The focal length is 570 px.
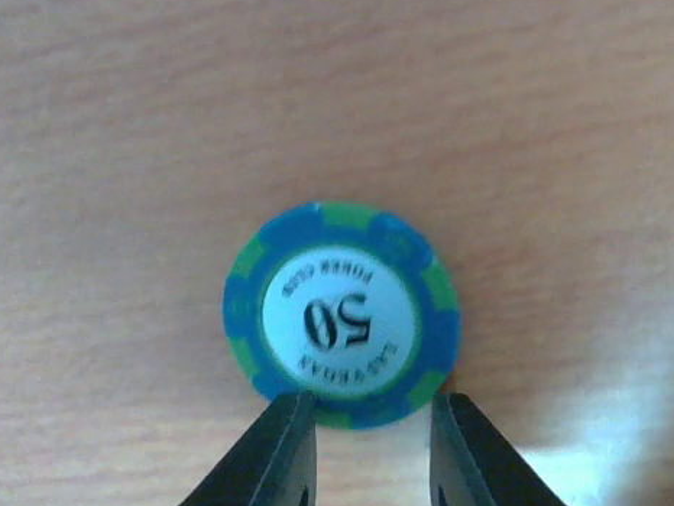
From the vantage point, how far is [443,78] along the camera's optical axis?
82mm

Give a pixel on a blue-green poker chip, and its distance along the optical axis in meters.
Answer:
(342, 315), 0.094 meters

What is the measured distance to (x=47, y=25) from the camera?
0.10m

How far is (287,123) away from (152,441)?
0.07 metres

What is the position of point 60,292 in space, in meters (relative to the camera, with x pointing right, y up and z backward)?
(-0.052, -0.007, -0.109)

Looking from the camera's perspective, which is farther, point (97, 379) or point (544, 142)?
point (97, 379)

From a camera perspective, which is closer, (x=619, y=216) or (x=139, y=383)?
(x=619, y=216)

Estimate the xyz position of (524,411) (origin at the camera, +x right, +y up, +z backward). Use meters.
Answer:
(0.031, -0.026, -0.093)

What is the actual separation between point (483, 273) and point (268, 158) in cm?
3.9

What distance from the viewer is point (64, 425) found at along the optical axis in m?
0.12

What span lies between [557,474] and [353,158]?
0.06 metres

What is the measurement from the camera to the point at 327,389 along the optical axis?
9.8cm

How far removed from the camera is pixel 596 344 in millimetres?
87

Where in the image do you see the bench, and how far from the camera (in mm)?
(347, 19), 83 mm

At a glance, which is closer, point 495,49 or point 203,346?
point 495,49

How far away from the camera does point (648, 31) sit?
0.07m

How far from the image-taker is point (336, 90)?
87mm

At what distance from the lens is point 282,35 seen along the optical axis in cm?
8.6

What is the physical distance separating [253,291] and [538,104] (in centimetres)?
5.4
